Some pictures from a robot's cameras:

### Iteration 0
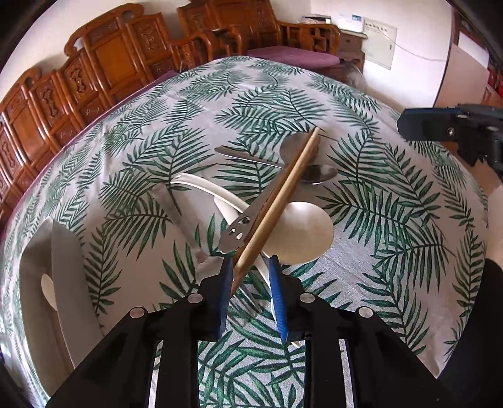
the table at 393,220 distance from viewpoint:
15 centimeters

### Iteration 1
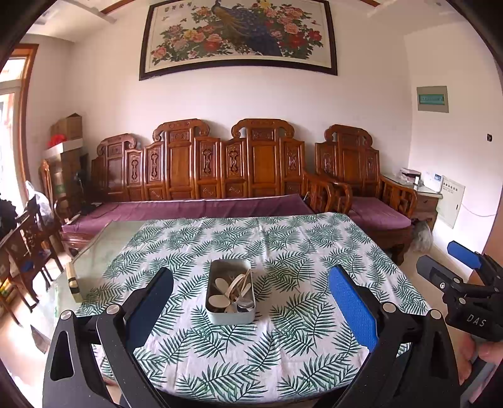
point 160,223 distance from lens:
91 centimeters
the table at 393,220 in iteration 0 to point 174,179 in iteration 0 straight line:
23 centimeters
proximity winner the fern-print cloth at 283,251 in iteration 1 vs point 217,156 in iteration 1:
the fern-print cloth at 283,251 in iteration 1
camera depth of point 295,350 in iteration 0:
11 centimeters
